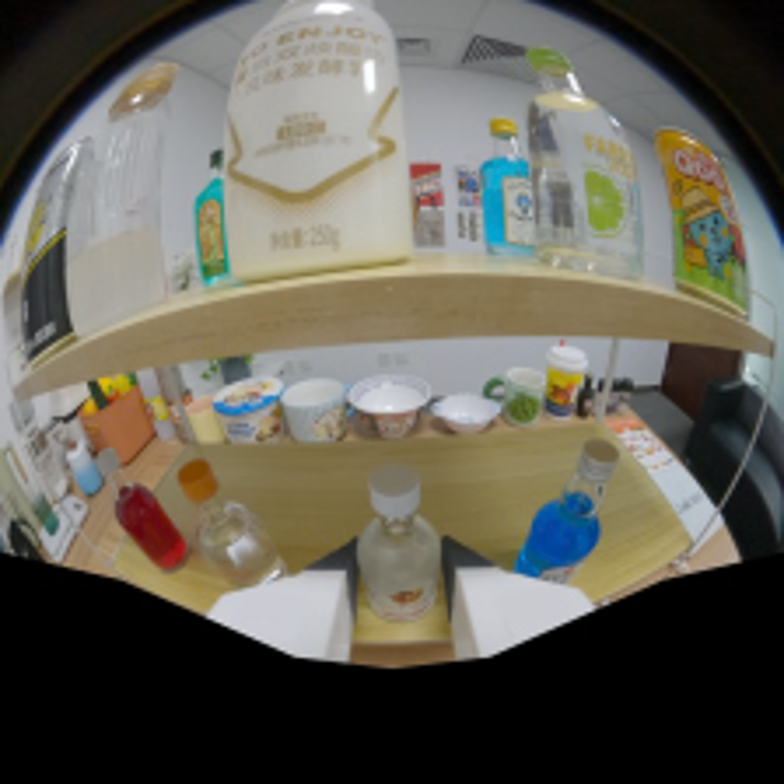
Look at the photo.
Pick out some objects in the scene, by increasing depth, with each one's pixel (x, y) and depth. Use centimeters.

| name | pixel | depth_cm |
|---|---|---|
| blue liquid bottle | [565, 533] | 11.6 |
| blue liquid bottle | [505, 176] | 13.1 |
| white ceramic cup | [316, 407] | 50.2 |
| yellow paper cup | [201, 418] | 51.8 |
| white yogurt bottle | [565, 365] | 52.1 |
| white bowl | [393, 404] | 55.9 |
| white bowl | [467, 411] | 59.5 |

